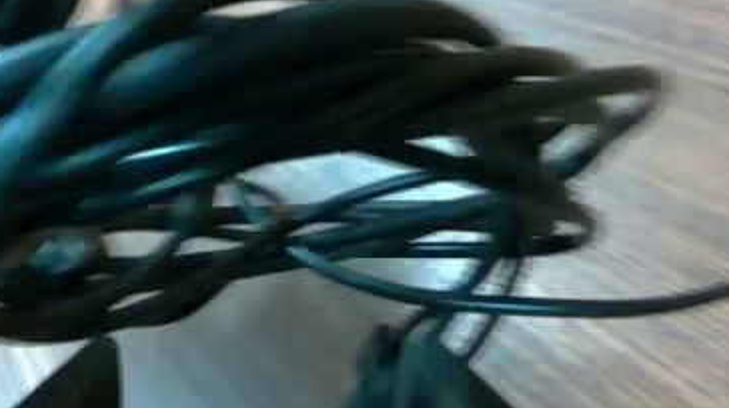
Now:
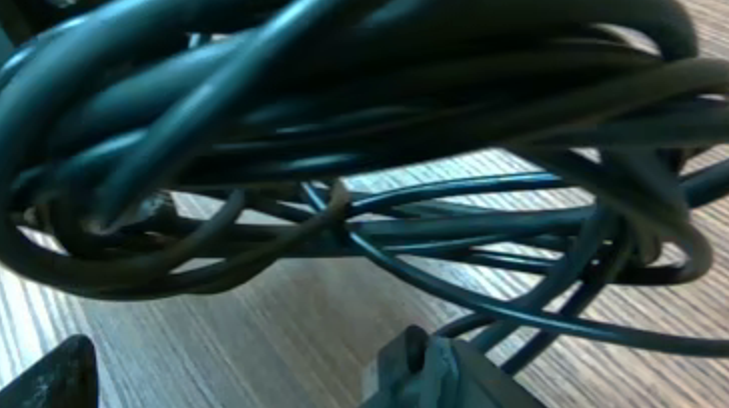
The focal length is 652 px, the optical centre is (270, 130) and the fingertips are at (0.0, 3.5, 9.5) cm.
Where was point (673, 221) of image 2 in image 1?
[546, 192]
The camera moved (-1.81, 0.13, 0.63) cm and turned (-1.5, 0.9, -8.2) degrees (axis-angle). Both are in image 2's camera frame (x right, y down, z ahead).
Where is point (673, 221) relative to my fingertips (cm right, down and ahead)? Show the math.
Same point in image 1: (546, 192)
Lens distortion: small
With the camera's turn undone = (546, 192) rotated by (1.5, -0.9, 8.2) degrees = (523, 212)
Parallax in x = 523 - 673 = -150 px
Pixels from centre = 523 - 270 = 253 px
Depth = (focal length * move right - pixels from centre * move ahead) / parallax = (652 * (-1.81) - 253 * 0.63) / (-150) = (-1180.12 - 159.39) / (-150) = -1339.51 / (-150) = 8.9 cm
Right of the camera = (x - centre x) * depth / focal length = (673 - 270) * 8.9 / 652 = 5.5 cm
Down from the camera = (y - centre y) * depth / focal length = (221 - 130) * 8.9 / 652 = 1.2 cm
From the fingertips = (right, down, depth) - fingertips = (5.5, 1.2, 8.9) - (0.0, 3.5, 9.5) = (5.5, -2.3, -0.6) cm
Would closing now pinch that exact spot? no
